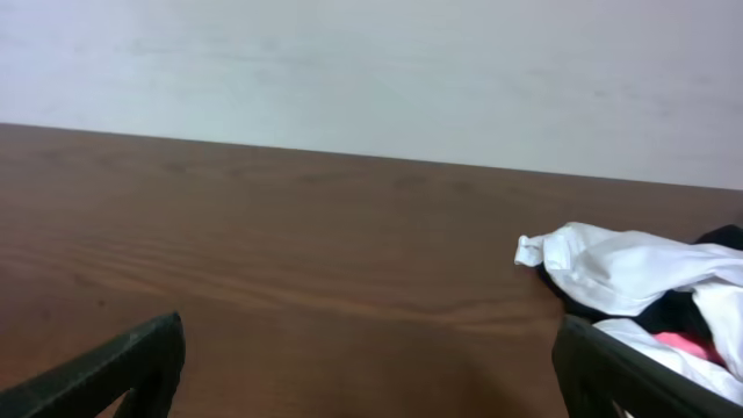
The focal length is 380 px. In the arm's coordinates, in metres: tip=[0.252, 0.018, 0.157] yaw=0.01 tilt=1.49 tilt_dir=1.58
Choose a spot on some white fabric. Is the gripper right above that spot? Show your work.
White fabric: pixel (615, 268)
Going straight down, the gripper lands: below the image
Error right in the image ≈ 0.198 m
Error up in the image ≈ 0.174 m
Image right, in the arm's axes = (cos(yaw), sin(yaw)) = (cos(0.01), sin(0.01)) = (1.000, 0.010)
Image up, in the arm's axes = (-sin(yaw), cos(yaw)) = (-0.010, 1.000)
Move = error right × image right + error up × image up = 0.198 × (1.000, 0.010) + 0.174 × (-0.010, 1.000) = (0.196, 0.176) m
Target = tip + move = (0.252, 0.018) + (0.196, 0.176) = (0.448, 0.194) m
Length of the move = √(0.196² + 0.176²) = 0.263 m
Lined up (within 0.02 m)? 0.263 ≥ 0.02, so no
